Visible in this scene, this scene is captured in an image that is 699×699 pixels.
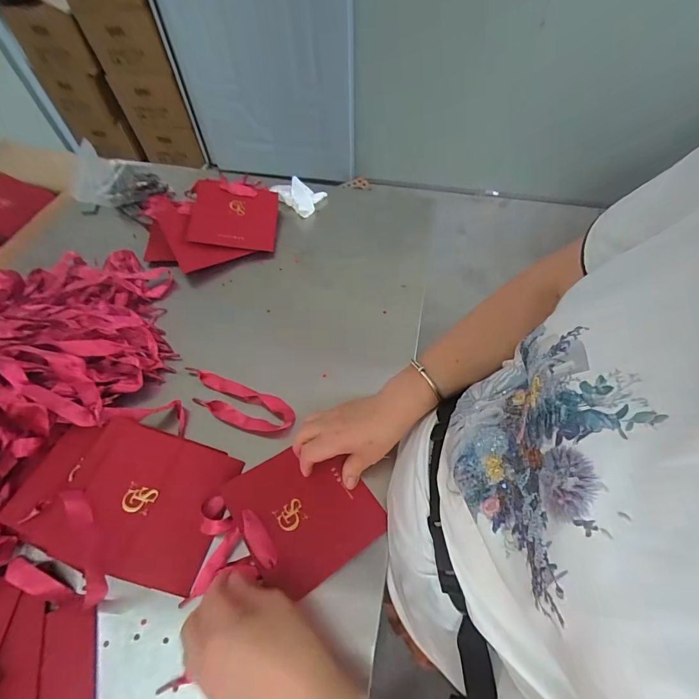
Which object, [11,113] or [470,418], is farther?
[11,113]

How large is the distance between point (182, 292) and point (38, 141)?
3.806 ft

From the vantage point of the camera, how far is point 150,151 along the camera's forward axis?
6.905 ft

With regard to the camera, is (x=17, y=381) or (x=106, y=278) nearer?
(x=17, y=381)

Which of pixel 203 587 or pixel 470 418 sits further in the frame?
pixel 203 587

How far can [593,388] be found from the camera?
193 millimetres

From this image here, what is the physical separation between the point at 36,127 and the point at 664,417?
1.726 m

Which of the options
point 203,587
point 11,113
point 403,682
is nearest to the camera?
point 203,587

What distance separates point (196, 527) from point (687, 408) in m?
0.425

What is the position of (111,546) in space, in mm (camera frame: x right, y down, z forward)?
(-241, 199, 366)

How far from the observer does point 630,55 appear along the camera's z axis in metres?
0.385

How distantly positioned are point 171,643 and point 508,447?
366 mm

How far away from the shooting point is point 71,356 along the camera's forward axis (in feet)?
1.454

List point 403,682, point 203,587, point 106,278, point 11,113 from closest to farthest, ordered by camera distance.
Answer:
point 203,587
point 106,278
point 403,682
point 11,113

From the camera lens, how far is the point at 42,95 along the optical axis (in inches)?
44.31

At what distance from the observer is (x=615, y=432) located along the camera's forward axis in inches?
6.95

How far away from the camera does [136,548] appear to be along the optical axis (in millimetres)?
370

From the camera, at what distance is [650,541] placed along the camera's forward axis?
0.150 m

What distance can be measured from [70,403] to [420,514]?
414mm

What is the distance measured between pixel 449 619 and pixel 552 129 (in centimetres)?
56.7

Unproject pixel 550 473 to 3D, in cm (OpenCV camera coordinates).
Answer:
(10.8, 6.6, 19.4)

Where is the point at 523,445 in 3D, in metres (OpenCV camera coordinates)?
(0.115, 0.064, 0.241)

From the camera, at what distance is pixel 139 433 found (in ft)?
1.379
